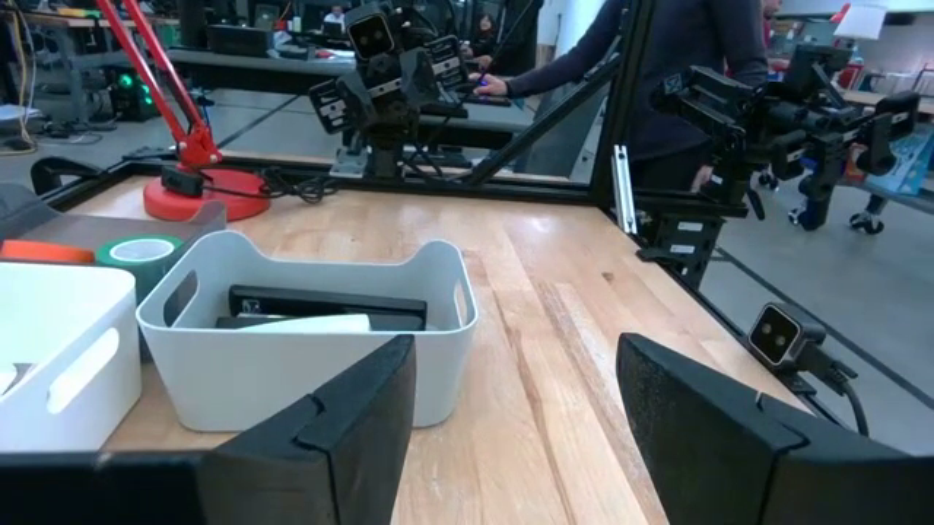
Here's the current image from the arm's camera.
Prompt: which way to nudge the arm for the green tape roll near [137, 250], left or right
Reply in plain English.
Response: Measured against the claw, the green tape roll near [137, 250] lies left.

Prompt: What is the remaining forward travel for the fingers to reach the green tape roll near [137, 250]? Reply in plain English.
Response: Counting only the direction the gripper points, the green tape roll near [137, 250] is ahead of the jaw tips by 0.265 m.

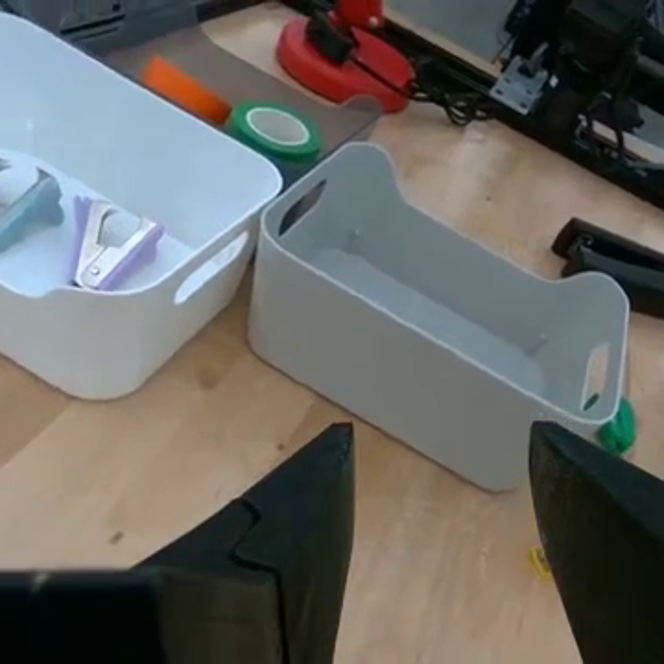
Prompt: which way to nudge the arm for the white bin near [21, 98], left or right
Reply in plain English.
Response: Measured against the claw, the white bin near [21, 98] lies left.

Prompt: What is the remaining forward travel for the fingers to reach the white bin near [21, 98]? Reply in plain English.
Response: Counting only the direction the gripper points, the white bin near [21, 98] is ahead of the jaw tips by 0.278 m.

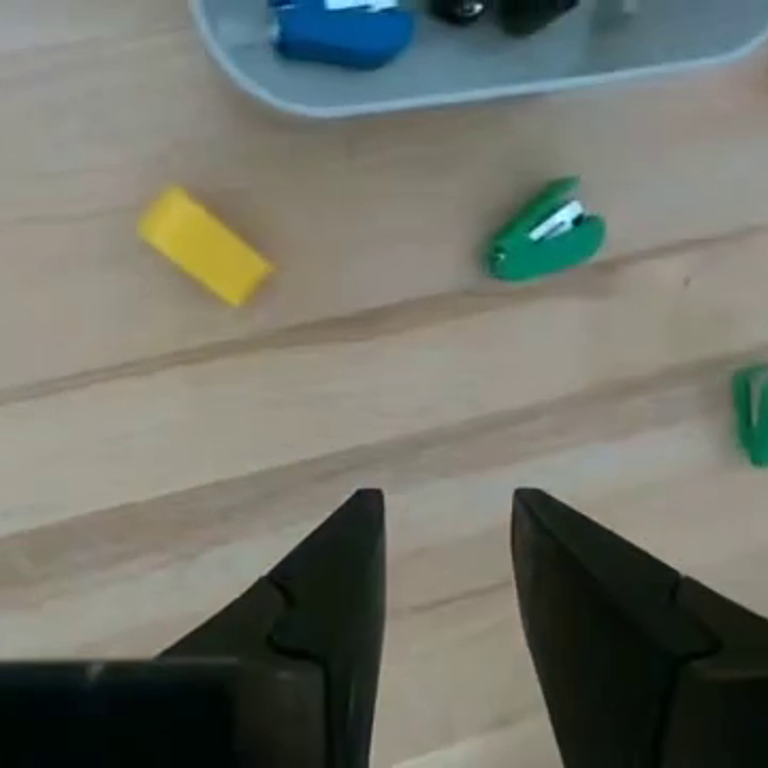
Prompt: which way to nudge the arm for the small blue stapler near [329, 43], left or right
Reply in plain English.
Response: Measured against the claw, the small blue stapler near [329, 43] lies left.

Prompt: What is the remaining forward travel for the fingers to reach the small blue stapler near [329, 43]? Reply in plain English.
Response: Counting only the direction the gripper points, the small blue stapler near [329, 43] is ahead of the jaw tips by 0.120 m.

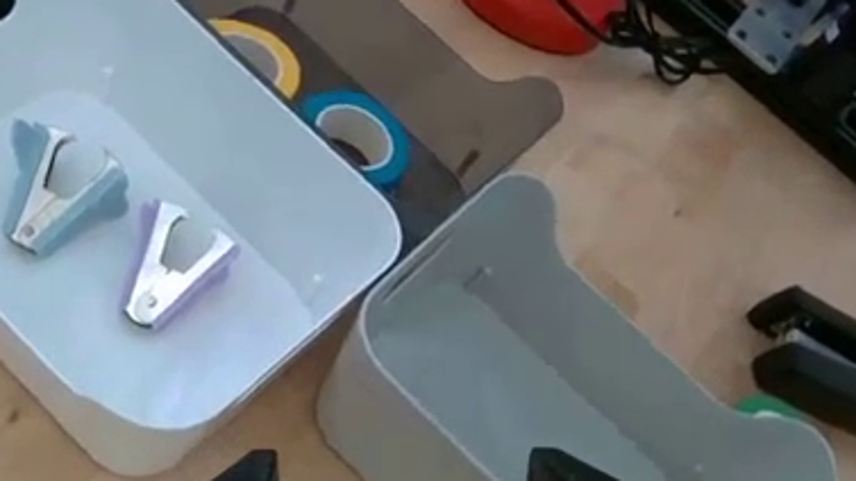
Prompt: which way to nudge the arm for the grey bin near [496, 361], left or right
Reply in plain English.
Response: Measured against the claw, the grey bin near [496, 361] lies right.

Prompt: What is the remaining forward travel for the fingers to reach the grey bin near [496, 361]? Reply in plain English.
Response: Counting only the direction the gripper points, the grey bin near [496, 361] is ahead of the jaw tips by 0.255 m.

